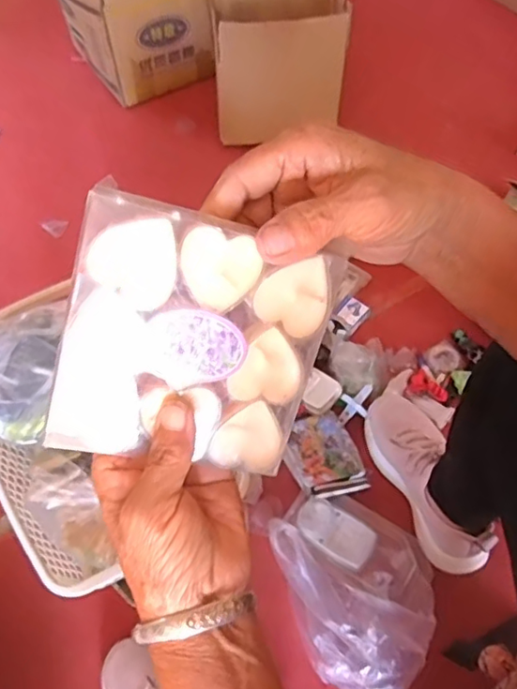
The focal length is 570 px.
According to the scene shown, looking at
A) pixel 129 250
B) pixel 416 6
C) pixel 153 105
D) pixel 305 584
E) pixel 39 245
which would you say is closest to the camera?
pixel 129 250

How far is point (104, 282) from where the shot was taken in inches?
9.56

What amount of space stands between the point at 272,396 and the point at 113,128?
3.389ft

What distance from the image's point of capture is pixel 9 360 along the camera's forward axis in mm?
489

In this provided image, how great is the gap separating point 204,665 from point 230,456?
94mm

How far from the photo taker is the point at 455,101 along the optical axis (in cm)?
127.6

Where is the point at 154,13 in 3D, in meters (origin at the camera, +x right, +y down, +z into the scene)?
(-0.197, -0.622, 1.099)

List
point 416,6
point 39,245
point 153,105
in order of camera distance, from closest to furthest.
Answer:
point 39,245 < point 153,105 < point 416,6

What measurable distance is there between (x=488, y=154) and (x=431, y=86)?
218 mm

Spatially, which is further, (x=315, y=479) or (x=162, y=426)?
(x=315, y=479)

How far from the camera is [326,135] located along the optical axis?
10.26 inches

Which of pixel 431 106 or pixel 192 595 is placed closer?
pixel 192 595

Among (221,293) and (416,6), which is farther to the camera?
(416,6)

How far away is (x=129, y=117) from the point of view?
1151 millimetres

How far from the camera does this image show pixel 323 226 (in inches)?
9.59

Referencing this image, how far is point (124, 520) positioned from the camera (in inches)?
9.79

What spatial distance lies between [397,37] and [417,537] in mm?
1105

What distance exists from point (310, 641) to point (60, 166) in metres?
0.952

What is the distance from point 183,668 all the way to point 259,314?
0.527 ft

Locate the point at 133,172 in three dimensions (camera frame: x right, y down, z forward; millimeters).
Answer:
(-245, -336, 1129)

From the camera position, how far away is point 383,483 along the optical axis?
80.0 centimetres

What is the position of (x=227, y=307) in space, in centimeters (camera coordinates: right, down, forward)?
(-1.4, -1.6, 25.6)

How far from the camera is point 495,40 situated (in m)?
1.326
